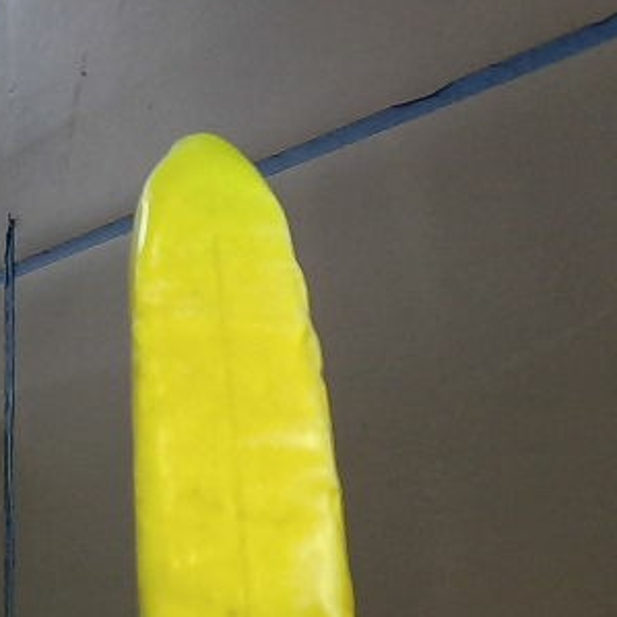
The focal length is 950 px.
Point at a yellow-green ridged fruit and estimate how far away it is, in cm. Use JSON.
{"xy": [246, 603], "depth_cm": 11.2}
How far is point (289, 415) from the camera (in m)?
0.120
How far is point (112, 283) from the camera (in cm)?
54.7
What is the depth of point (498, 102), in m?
0.396
